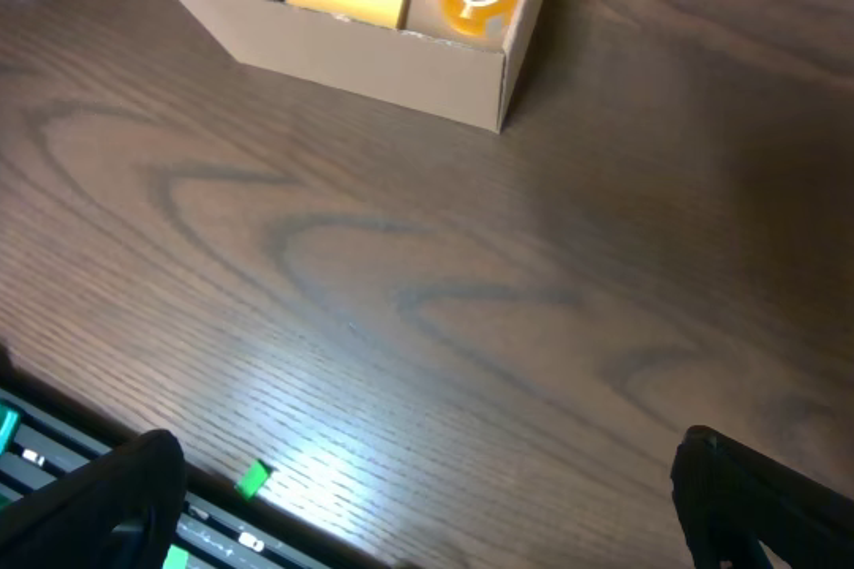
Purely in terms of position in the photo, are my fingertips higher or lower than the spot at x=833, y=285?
Lower
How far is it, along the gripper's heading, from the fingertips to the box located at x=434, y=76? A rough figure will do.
Approximately 23 cm
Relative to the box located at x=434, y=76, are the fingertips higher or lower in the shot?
Lower
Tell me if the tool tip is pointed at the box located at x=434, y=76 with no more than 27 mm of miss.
No
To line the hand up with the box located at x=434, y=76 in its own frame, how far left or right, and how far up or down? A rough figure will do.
1 cm right and 6 cm up
